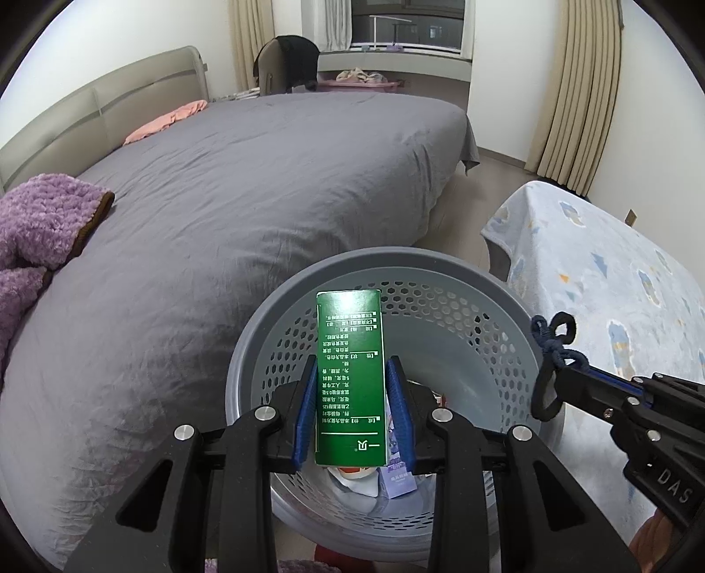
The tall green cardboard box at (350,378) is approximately 3cm in width.
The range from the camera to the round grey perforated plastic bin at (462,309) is 27cm.
